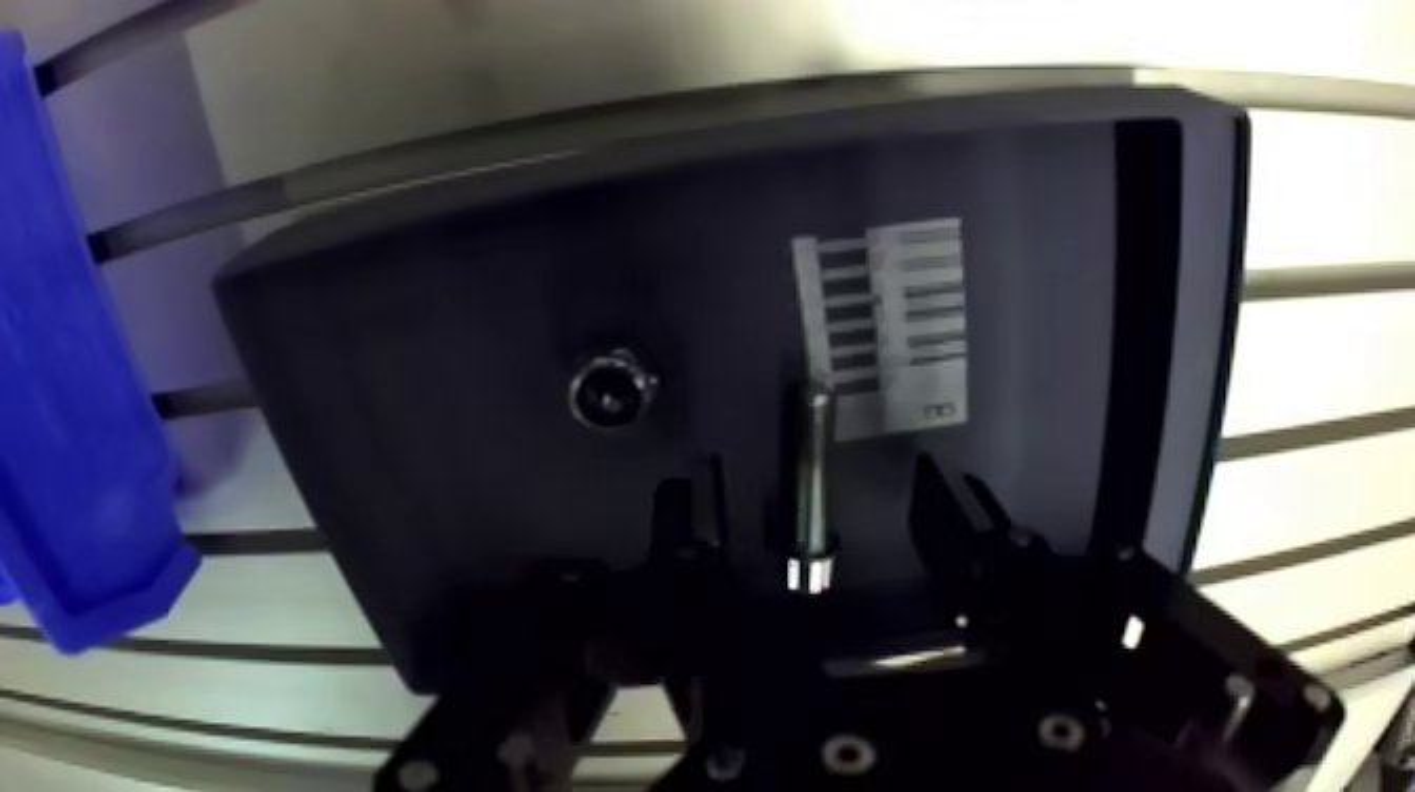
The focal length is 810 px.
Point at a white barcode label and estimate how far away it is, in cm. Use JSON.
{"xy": [881, 279], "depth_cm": 16.4}
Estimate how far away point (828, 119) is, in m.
0.139
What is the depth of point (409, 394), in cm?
18.3
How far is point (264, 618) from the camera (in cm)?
23.9
